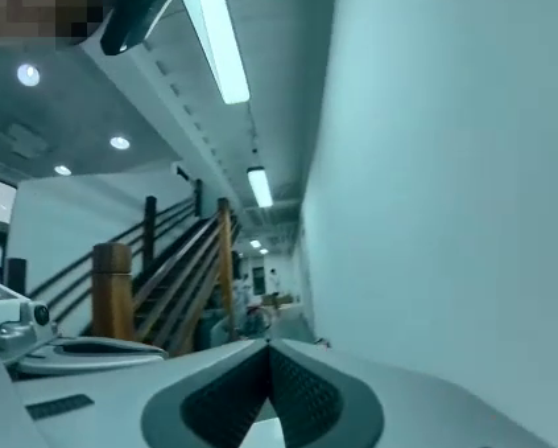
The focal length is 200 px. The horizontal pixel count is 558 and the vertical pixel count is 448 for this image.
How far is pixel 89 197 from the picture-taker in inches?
80.27

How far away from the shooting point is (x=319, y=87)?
124.5 cm

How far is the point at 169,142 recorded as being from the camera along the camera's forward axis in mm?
1683

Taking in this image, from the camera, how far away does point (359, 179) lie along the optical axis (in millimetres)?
883

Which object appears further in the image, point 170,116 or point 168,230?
point 168,230

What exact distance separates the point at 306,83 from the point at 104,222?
3023 millimetres

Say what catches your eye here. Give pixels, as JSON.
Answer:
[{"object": "wooden staircase", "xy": [158, 275]}]

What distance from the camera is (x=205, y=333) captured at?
189.7cm

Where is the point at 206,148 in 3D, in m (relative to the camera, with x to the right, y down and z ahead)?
(-0.797, -0.847, 2.086)

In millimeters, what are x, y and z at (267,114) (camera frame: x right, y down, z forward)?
(-104, -1050, 1796)

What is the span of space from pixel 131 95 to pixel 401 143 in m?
1.664

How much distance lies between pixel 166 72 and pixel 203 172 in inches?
49.12

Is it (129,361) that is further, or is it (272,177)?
(272,177)

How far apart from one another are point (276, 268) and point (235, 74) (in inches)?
154.25

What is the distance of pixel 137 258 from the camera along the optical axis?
2.836m

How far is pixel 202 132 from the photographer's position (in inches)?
75.47

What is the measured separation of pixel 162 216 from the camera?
3687 mm
